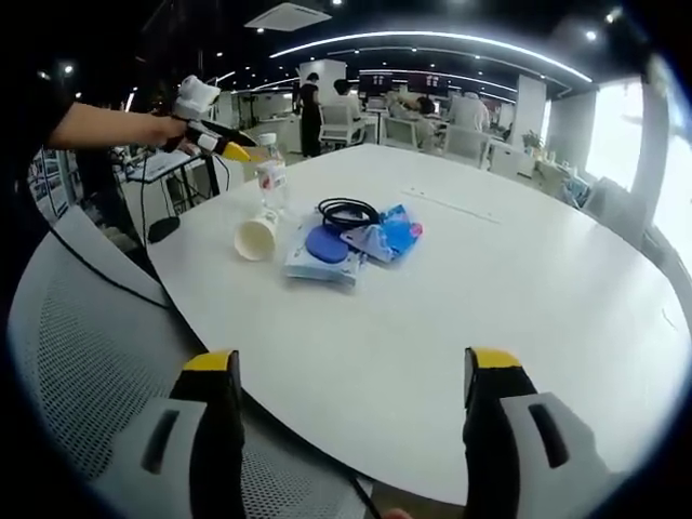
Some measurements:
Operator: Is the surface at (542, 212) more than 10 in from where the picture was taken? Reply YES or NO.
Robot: YES
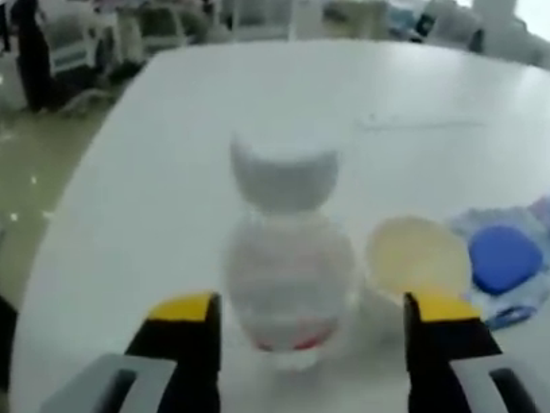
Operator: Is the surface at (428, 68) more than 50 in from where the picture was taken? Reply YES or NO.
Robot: NO
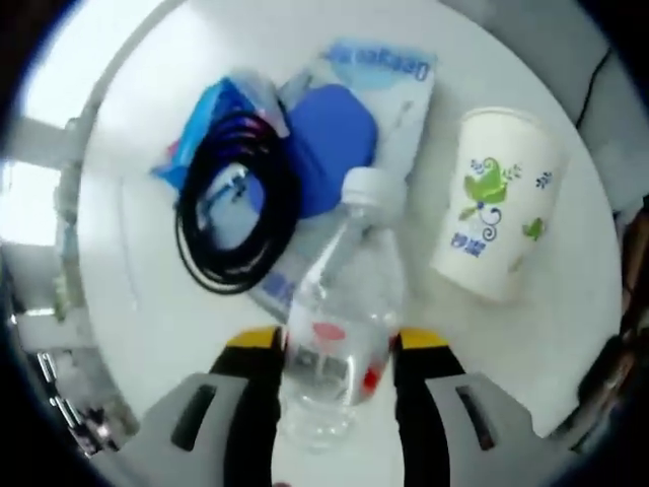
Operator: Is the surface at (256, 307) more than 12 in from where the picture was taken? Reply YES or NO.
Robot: NO
